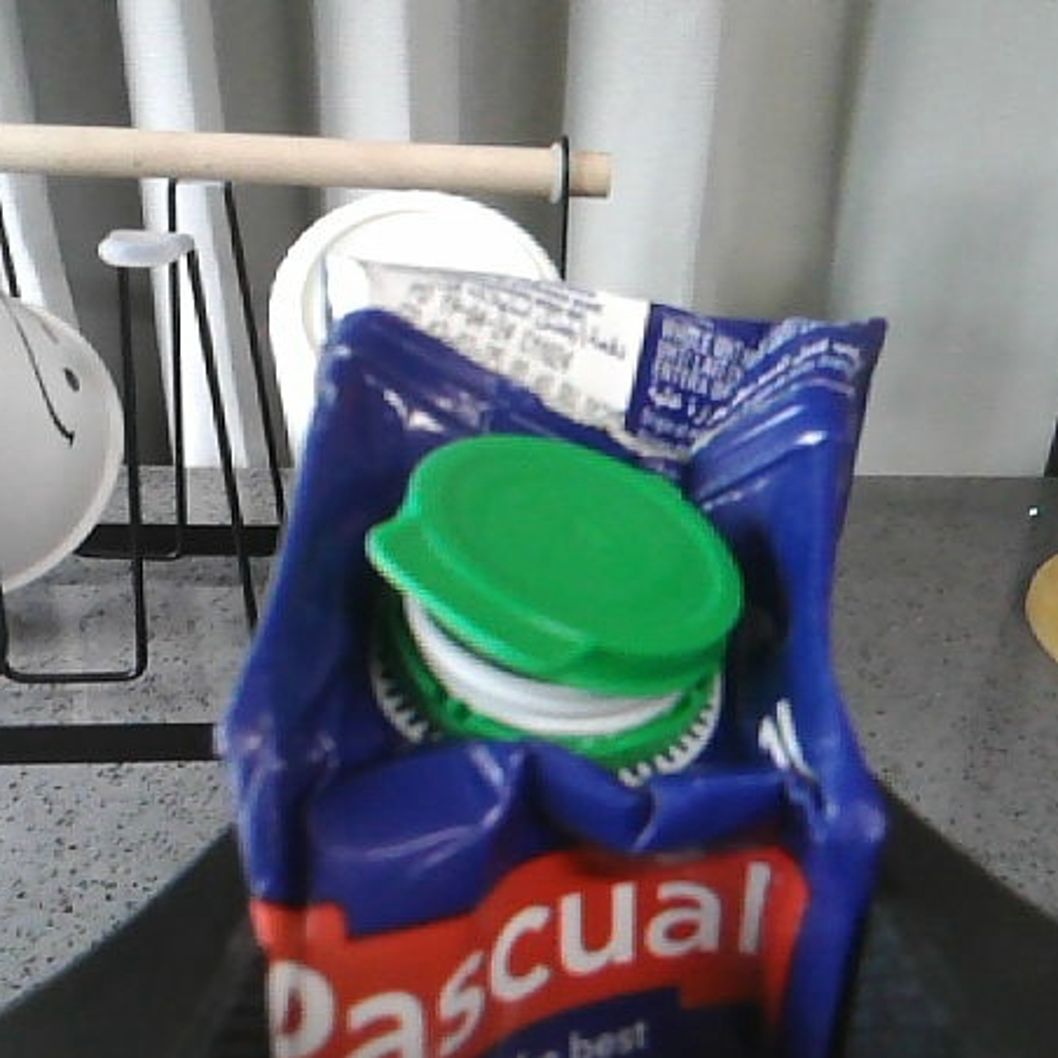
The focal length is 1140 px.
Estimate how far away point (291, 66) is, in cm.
47.4
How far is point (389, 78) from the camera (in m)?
0.45
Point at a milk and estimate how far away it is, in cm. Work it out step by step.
Location: (551, 771)
Endpoints: (235, 692), (839, 692)
Span in the image = 839 - 235 = 604 px
Real span ≈ 4.3 cm
Distance = focal length × real span / span in the image = 1140 × 4.3 / 604 = 8.1 cm
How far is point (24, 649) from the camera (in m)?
0.40
